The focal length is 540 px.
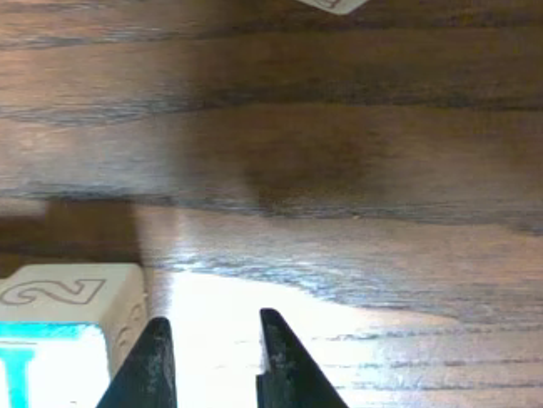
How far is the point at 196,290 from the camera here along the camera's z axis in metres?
0.12

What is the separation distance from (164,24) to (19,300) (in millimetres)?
64

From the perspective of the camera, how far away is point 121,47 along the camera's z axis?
0.11 meters

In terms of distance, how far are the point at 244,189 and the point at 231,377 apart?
0.04m

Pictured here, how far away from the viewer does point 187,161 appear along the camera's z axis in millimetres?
118

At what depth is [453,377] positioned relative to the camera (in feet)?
0.43

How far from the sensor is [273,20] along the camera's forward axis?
0.11 m

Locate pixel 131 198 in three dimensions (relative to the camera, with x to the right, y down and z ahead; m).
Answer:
(-0.032, -0.001, 0.120)

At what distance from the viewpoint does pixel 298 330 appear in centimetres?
12.8

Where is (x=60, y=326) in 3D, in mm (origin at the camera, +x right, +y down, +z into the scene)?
(-38, 22, 95)

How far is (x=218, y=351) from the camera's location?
0.424ft

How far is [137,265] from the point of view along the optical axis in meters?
0.12

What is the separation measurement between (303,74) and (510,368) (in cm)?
7.9

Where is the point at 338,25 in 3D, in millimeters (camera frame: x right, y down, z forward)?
(13, -36, 111)

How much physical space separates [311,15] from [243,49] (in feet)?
0.05

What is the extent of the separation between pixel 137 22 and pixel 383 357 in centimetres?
9.2

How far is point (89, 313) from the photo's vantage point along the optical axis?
99 millimetres
